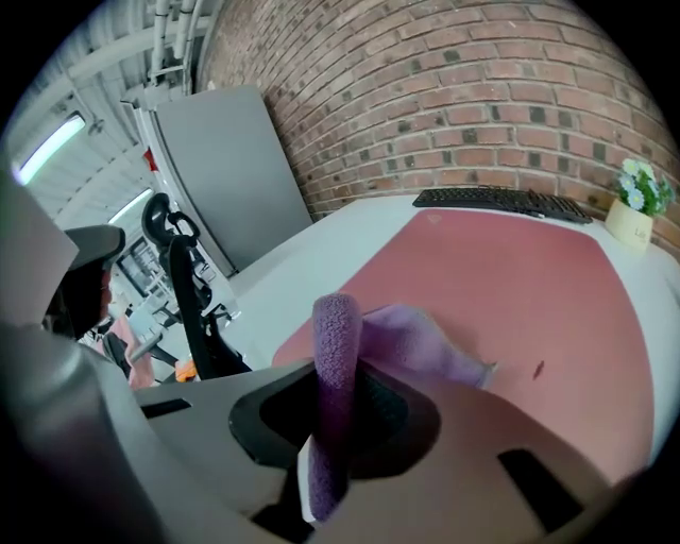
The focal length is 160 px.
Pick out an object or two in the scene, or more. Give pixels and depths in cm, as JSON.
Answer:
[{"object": "cloth", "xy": [338, 350], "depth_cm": 8.8}]

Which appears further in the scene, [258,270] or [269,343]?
[258,270]

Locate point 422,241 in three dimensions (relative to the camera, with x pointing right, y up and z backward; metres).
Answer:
(0.137, 0.059, -0.248)

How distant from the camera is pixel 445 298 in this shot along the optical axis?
0.15 meters

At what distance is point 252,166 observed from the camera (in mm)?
578

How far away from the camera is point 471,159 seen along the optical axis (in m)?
0.31

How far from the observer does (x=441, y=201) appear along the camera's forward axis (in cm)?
33.1

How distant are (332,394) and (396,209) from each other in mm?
442

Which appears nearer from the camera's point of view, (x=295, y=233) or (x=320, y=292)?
(x=320, y=292)

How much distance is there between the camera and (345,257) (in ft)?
0.94

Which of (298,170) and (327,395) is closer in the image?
(327,395)

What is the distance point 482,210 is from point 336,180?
0.60 m

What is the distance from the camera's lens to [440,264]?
19.3 centimetres

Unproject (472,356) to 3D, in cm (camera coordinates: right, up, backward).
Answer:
(11.3, -6.8, -10.6)

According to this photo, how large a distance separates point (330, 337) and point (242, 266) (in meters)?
0.72

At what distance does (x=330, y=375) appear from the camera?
84 millimetres

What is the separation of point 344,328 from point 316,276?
0.19 meters

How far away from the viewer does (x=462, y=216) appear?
0.27 meters
